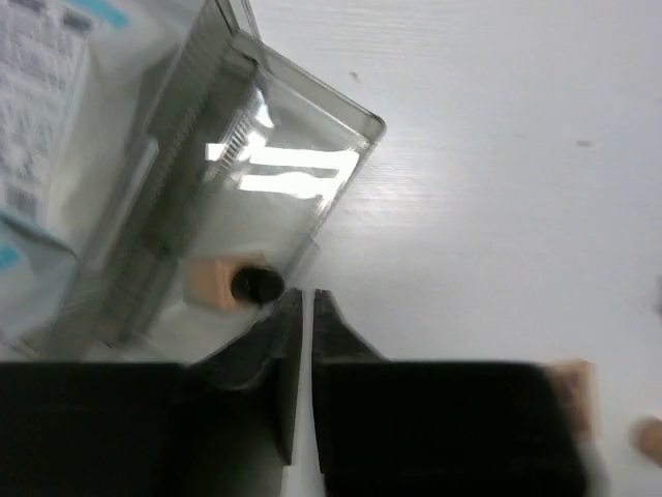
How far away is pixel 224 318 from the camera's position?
1.175ft

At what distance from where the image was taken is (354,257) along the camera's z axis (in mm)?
354

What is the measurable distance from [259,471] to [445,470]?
52 millimetres

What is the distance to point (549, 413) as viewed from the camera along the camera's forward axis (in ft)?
0.102

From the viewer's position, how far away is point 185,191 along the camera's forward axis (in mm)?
350

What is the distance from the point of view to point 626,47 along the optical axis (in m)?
0.340

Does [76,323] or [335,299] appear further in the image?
[335,299]

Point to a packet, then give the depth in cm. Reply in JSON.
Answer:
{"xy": [41, 93], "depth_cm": 19.3}

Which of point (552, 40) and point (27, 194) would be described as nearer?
point (27, 194)

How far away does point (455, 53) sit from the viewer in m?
0.341

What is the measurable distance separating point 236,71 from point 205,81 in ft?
0.376

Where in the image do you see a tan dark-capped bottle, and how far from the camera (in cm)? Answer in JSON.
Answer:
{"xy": [222, 285], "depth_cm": 22.8}

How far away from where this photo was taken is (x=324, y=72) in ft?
1.125

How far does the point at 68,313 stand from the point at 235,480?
0.192 m

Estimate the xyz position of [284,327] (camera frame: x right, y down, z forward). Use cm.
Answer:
(-1.0, 1.9, 10.3)

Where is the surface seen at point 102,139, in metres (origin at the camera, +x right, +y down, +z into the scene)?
(-0.110, -0.056, 0.200)

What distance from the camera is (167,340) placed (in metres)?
0.360

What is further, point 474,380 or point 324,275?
point 324,275

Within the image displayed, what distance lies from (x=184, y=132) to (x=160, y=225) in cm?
13.1
